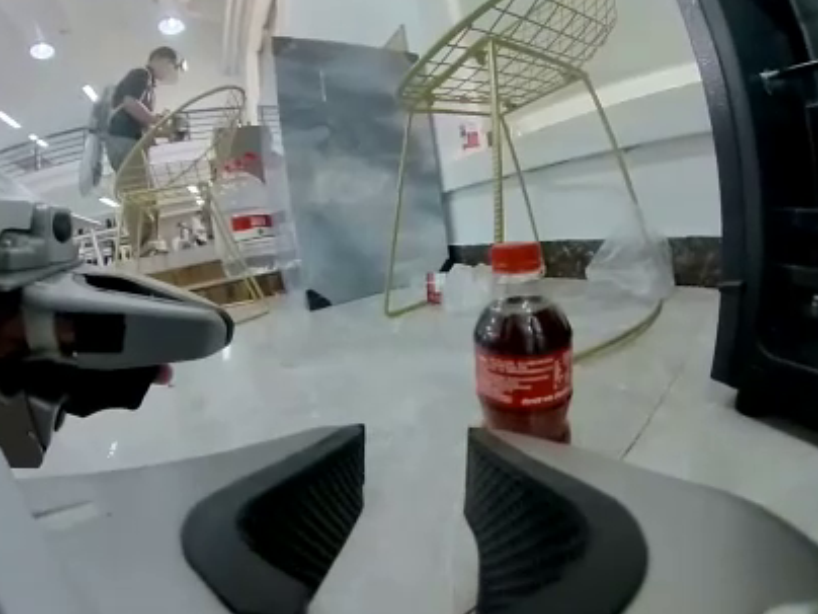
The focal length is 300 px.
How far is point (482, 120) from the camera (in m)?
0.945
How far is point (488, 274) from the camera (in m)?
0.569
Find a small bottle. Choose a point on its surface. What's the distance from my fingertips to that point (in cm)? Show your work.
Where the fingertips would meet: pixel (392, 419), depth ~ 10.7 cm
Small bottle: pixel (525, 331), depth ~ 15.9 cm
Forward = object depth - fingertip depth = 15.9 - 10.7 = 5.2 cm
Right of the fingertips ~ 6.9 cm
Down from the fingertips ~ -2.3 cm
Distance = sqrt(forward**2 + right**2 + down**2) = sqrt(5.2**2 + 6.9**2 + (-2.3)**2) = 8.9 cm
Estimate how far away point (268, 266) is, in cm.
125.4
